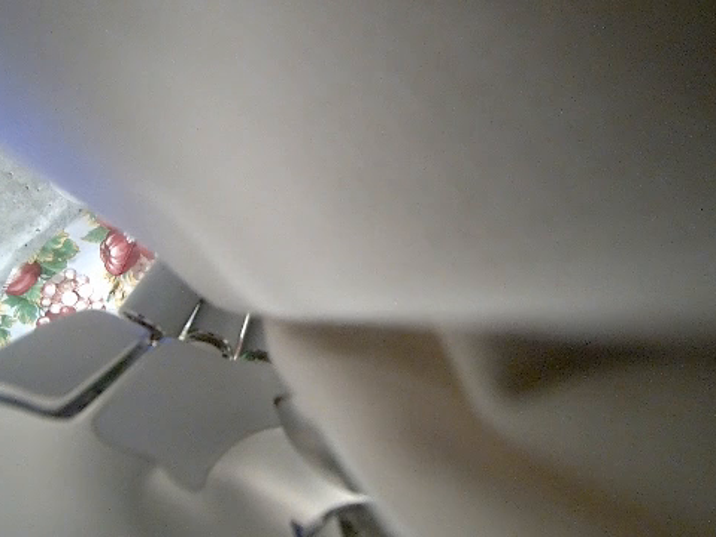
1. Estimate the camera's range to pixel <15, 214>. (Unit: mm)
375 mm
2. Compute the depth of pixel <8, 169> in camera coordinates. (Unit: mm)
345 mm
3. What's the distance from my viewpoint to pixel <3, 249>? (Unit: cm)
38 cm
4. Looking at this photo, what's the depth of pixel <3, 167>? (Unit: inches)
13 in
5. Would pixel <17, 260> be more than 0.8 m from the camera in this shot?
no
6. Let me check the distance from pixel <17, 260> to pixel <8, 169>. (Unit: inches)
5 in
